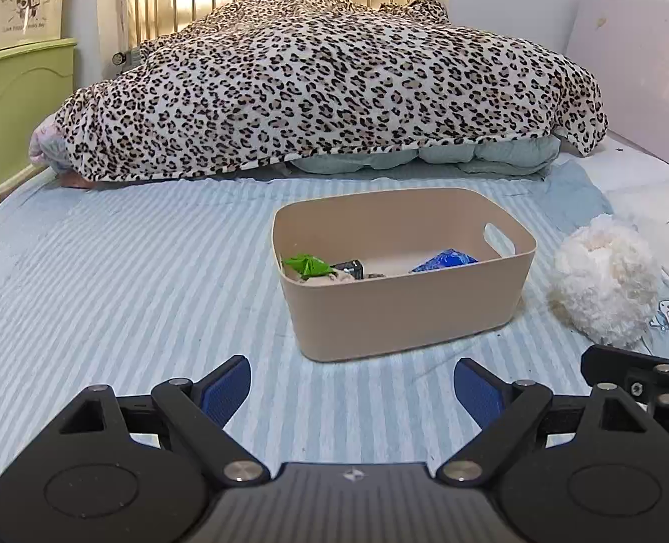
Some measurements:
Measured from the camera, the spot at (655, 249) is 51 cm away.
The real-world distance between the spot at (588, 211) and the spot at (616, 70) is approximately 76 cm.
The camera is separated from the spot at (588, 211) by 66 cm.
